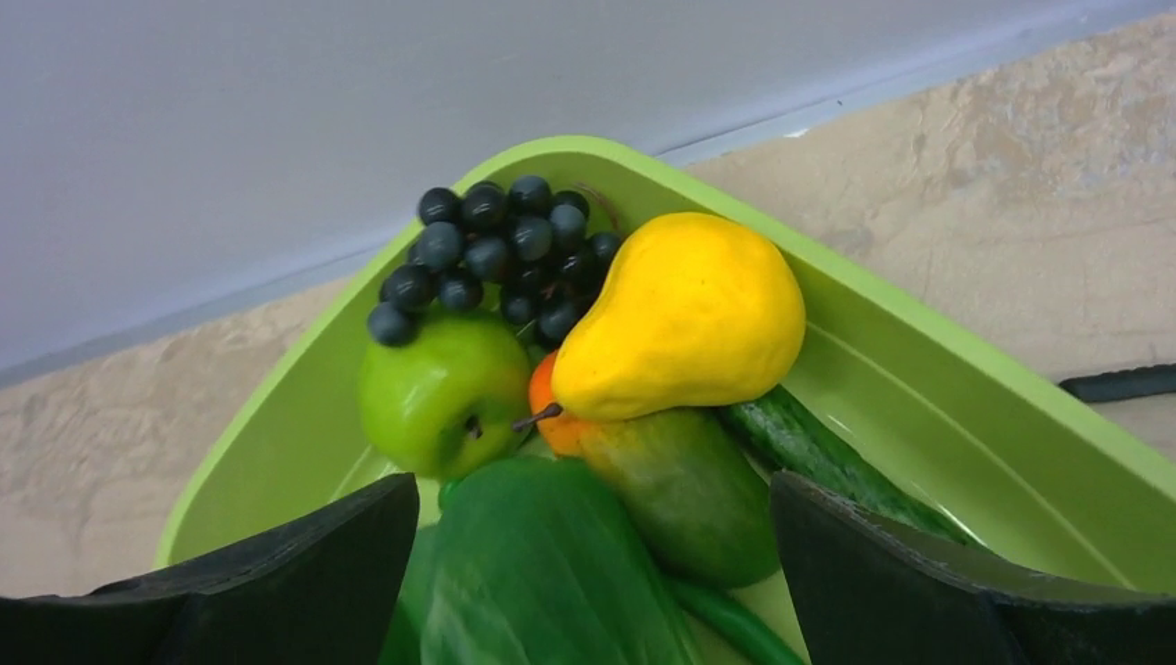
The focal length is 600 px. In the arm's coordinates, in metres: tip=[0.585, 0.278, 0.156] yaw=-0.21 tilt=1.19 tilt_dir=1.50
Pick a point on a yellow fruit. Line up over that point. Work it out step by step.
Yellow fruit: at (688, 335)
Spot straight below the gripper: (664, 526)
Error right in the picture ≈ 0.022 m
Error up in the picture ≈ 0.051 m
Picture right, in the arm's axes = (cos(yaw), sin(yaw)) = (cos(-0.21), sin(-0.21)) = (0.978, -0.208)
Picture up, in the arm's axes = (-sin(yaw), cos(yaw)) = (0.208, 0.978)
Move = error right × picture right + error up × picture up = 0.022 × (0.978, -0.208) + 0.051 × (0.208, 0.978) = (0.032, 0.045) m
Goal = tip + move = (0.585, 0.278) + (0.032, 0.045) = (0.617, 0.323) m
Distance to move = √(0.032² + 0.045²) = 0.055 m
Lined up to begin with (within 0.02 m)? 0.055 ≥ 0.02, so no
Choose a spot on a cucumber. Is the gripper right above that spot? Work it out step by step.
Cucumber: at (773, 426)
Spot straight below the gripper: (664, 526)
Error right in the picture ≈ 0.040 m
Error up in the picture ≈ 0.036 m
Picture right, in the arm's axes = (cos(yaw), sin(yaw)) = (cos(-0.21), sin(-0.21)) = (0.978, -0.208)
Picture up, in the arm's axes = (-sin(yaw), cos(yaw)) = (0.208, 0.978)
Move = error right × picture right + error up × picture up = 0.040 × (0.978, -0.208) + 0.036 × (0.208, 0.978) = (0.047, 0.027) m
Goal = tip + move = (0.585, 0.278) + (0.047, 0.027) = (0.632, 0.305) m
Distance to move = √(0.047² + 0.027²) = 0.054 m
Lined up (within 0.02 m)? 0.054 ≥ 0.02, so no
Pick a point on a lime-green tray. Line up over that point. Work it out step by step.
Lime-green tray: at (986, 442)
Spot straight below the gripper: (664, 526)
Error right in the picture ≈ 0.110 m
Error up in the picture ≈ 0.022 m
Picture right, in the arm's axes = (cos(yaw), sin(yaw)) = (cos(-0.21), sin(-0.21)) = (0.978, -0.208)
Picture up, in the arm's axes = (-sin(yaw), cos(yaw)) = (0.208, 0.978)
Move = error right × picture right + error up × picture up = 0.110 × (0.978, -0.208) + 0.022 × (0.208, 0.978) = (0.112, -0.001) m
Goal = tip + move = (0.585, 0.278) + (0.112, -0.001) = (0.697, 0.277) m
Distance to move = √(0.112² + (-0.001)²) = 0.112 m
Lined up to begin with (within 0.02 m)? 0.112 ≥ 0.02, so no
